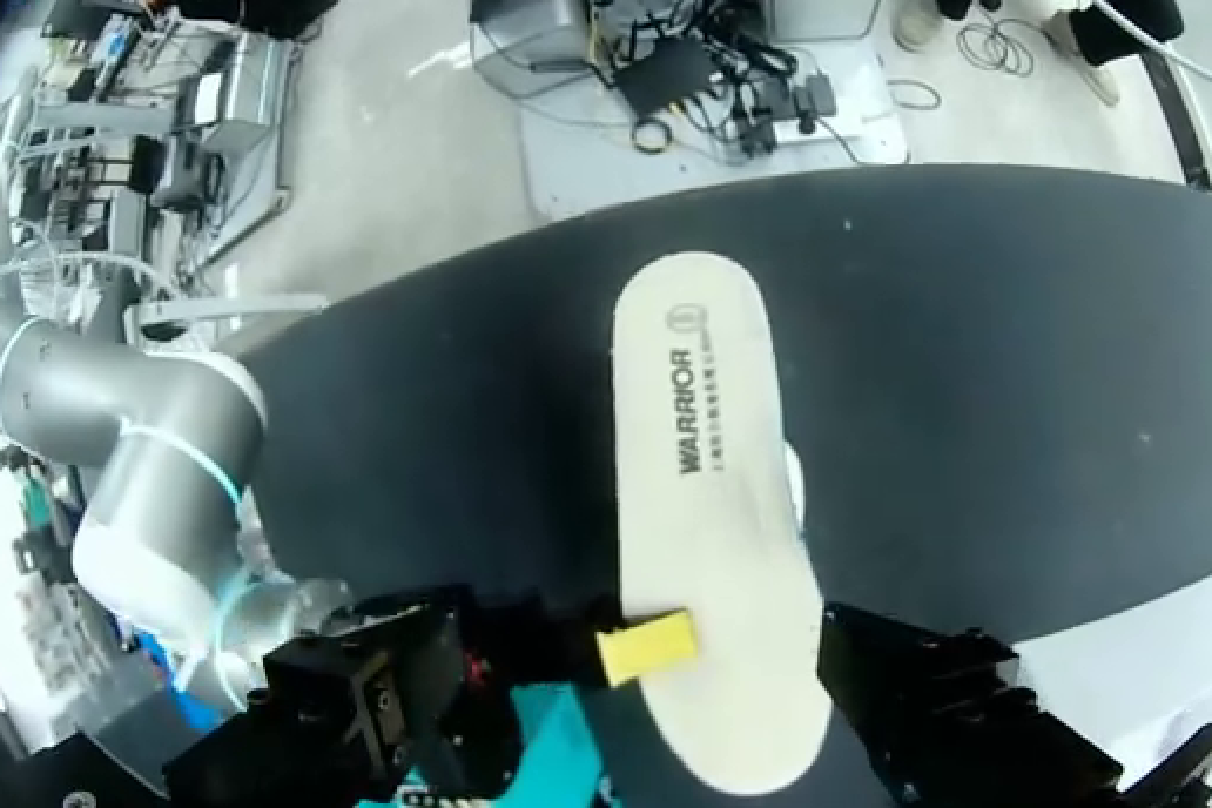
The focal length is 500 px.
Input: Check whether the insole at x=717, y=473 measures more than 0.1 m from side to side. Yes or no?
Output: No.
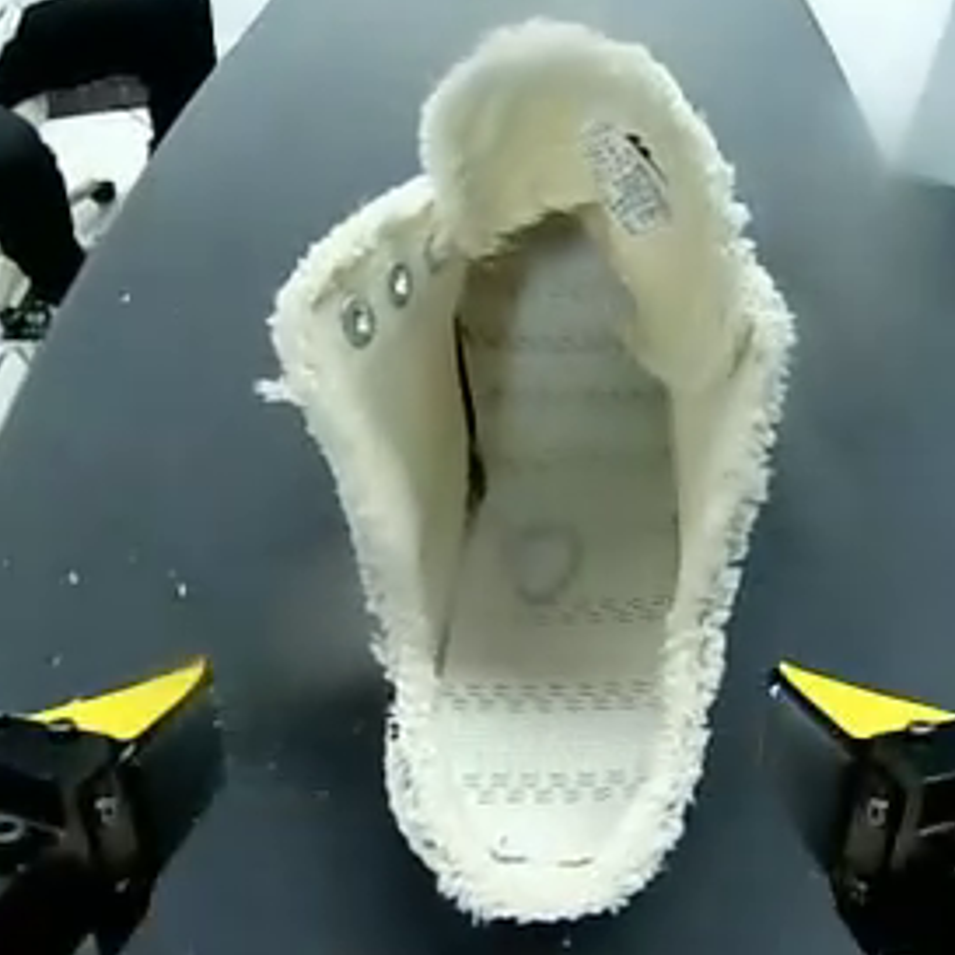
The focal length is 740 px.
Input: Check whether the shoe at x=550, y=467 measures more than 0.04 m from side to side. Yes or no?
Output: Yes.
